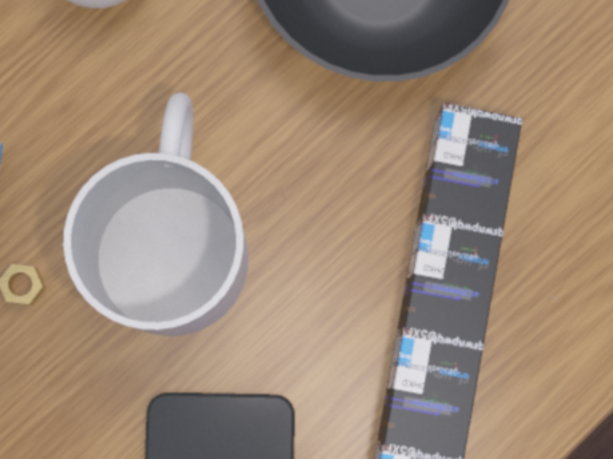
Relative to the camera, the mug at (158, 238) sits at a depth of 60.3 centimetres.
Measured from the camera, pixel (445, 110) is 58.0 centimetres away.
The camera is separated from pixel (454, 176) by 57.6 centimetres.
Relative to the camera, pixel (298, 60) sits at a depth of 62.1 centimetres.
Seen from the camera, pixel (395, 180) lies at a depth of 61.4 centimetres.
